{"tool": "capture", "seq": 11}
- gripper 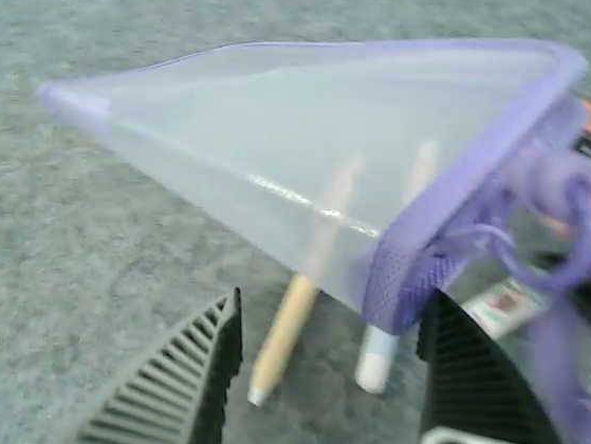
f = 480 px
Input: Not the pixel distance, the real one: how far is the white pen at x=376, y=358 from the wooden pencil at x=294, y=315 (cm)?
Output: 4.1
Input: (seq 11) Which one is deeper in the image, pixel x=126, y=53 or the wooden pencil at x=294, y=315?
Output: pixel x=126, y=53
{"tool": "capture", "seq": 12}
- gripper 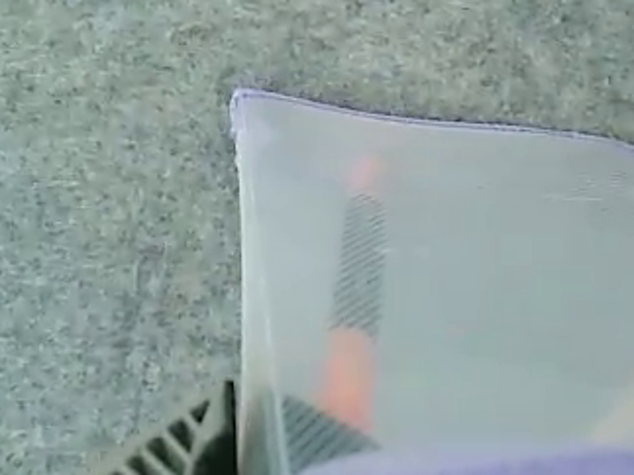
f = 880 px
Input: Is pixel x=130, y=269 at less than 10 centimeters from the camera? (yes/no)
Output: no
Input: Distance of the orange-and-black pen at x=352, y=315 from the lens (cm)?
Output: 24.3
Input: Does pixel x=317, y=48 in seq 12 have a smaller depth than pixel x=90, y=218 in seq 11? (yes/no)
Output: no
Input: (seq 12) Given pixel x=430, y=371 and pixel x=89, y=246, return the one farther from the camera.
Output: pixel x=89, y=246
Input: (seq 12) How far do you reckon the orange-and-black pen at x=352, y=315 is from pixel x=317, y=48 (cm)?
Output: 10.1
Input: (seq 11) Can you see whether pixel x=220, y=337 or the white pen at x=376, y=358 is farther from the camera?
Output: white pen at x=376, y=358
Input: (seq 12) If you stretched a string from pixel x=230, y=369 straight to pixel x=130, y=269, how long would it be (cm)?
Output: 4.5
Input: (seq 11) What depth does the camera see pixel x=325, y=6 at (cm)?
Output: 34.1
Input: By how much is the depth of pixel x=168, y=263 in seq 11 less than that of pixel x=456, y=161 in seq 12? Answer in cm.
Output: 3.9
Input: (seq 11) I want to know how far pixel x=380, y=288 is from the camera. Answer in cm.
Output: 11.2
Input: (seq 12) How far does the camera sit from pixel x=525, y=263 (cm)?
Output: 25.5
